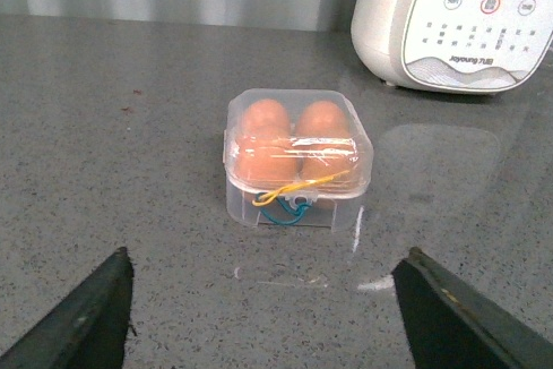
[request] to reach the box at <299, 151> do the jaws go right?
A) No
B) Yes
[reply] B
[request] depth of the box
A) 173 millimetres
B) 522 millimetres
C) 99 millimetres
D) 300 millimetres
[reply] D
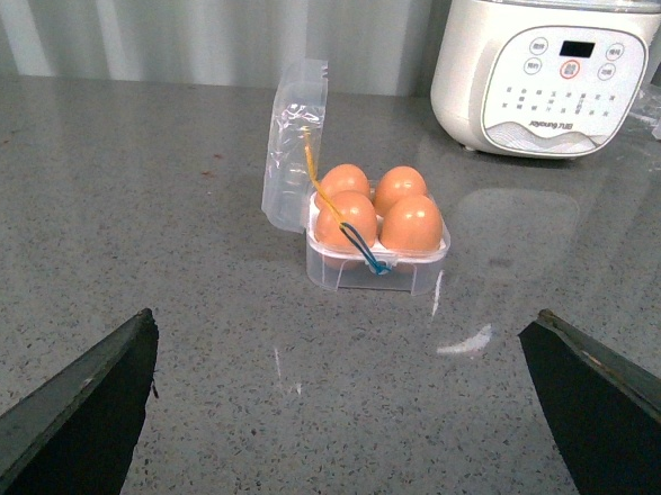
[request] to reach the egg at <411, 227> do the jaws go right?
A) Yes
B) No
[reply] A
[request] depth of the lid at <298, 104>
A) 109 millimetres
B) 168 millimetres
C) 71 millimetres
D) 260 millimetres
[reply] D
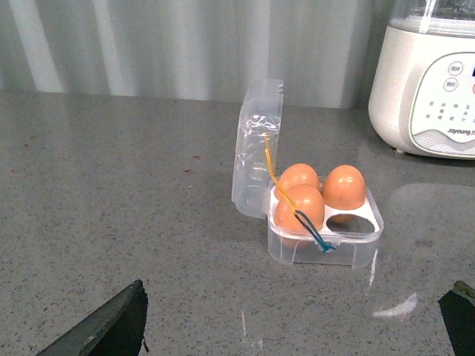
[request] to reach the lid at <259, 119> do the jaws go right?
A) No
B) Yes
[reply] A
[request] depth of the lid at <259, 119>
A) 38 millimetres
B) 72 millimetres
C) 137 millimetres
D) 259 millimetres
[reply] D
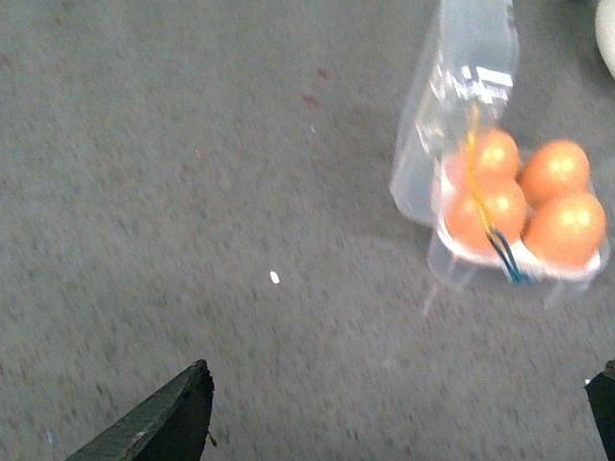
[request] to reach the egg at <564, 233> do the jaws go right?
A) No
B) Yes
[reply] B
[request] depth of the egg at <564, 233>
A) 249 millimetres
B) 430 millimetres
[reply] A
